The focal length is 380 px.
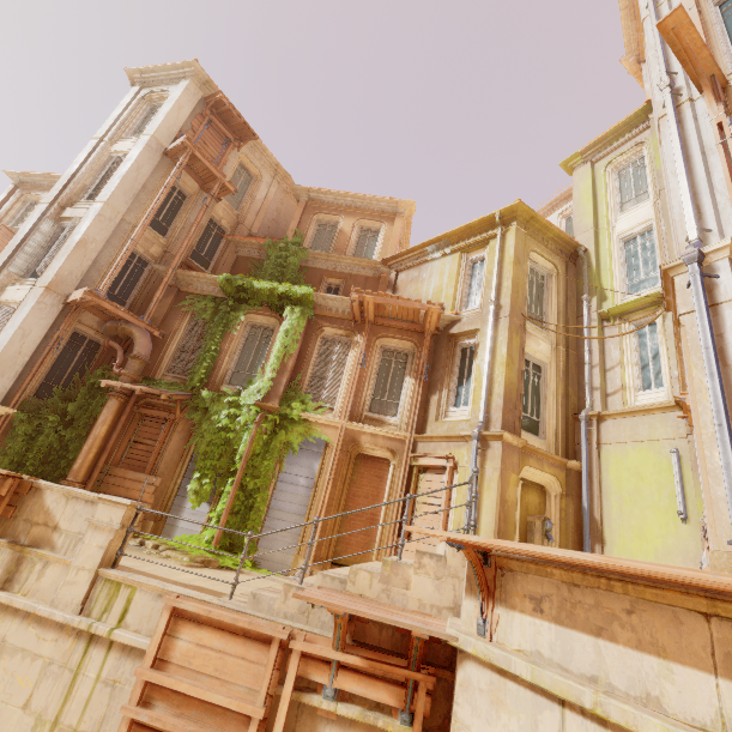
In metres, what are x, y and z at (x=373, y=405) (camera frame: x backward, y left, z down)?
(-13.39, -0.26, 1.36)

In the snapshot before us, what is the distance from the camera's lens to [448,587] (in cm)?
564

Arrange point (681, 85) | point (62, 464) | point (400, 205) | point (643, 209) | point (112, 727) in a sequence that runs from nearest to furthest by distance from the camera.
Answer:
point (112, 727)
point (681, 85)
point (62, 464)
point (643, 209)
point (400, 205)

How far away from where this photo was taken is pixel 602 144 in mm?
15895

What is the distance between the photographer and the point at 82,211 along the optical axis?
1459 cm

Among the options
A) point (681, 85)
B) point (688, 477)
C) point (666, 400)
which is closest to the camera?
point (681, 85)

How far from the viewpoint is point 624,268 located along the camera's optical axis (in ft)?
44.4

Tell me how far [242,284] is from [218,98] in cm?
930

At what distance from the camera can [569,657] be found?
11.5 feet

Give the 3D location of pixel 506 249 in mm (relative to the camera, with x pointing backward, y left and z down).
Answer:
(-13306, -4908, -4078)

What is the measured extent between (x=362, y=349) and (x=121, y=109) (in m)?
15.8

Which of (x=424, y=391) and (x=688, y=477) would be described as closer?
(x=688, y=477)

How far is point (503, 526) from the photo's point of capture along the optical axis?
9.39m

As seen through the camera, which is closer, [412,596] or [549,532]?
[412,596]

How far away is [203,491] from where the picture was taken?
11.7 m

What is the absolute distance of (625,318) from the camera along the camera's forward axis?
12.5m

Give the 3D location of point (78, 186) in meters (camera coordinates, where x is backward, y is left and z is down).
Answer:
(-15.38, 11.47, -7.20)

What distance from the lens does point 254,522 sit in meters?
11.3

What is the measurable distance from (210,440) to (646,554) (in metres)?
12.3

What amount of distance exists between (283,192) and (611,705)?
23.6 metres

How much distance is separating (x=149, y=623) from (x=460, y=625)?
4643 mm

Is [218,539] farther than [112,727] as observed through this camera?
Yes

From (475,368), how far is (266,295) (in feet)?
26.2
